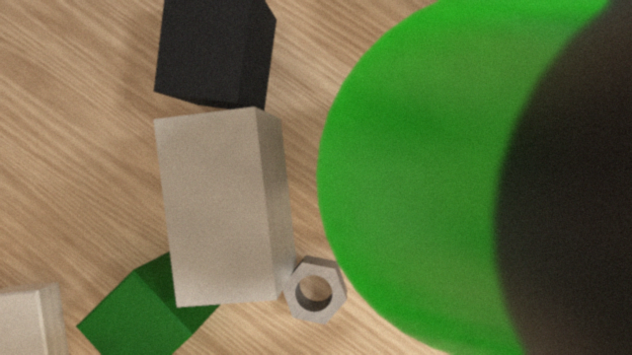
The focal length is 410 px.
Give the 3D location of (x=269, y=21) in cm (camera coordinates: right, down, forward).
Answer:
(-2.0, -6.8, 17.7)

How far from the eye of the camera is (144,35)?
197 millimetres

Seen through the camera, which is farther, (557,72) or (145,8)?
(145,8)

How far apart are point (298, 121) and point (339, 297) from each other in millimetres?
82

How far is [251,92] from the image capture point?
6.55 inches

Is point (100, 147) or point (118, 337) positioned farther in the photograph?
point (100, 147)

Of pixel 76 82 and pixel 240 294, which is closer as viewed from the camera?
pixel 240 294

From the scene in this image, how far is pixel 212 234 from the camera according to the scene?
148 millimetres

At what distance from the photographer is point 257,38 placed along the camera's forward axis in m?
0.163

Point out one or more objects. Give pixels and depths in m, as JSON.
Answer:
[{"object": "block", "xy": [226, 206], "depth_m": 0.147}, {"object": "bottle", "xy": [443, 162], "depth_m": 0.034}, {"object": "nut", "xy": [307, 305], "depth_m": 0.188}]

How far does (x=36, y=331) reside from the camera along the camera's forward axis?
0.640ft

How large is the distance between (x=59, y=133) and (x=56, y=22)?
0.180 ft

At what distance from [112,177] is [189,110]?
52 millimetres

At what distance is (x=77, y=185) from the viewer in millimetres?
205

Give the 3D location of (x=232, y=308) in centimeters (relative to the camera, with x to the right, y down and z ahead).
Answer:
(-4.1, 6.4, 20.0)

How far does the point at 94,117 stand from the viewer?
20.2 cm

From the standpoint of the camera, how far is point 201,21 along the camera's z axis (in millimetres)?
150

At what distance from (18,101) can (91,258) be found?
88 millimetres
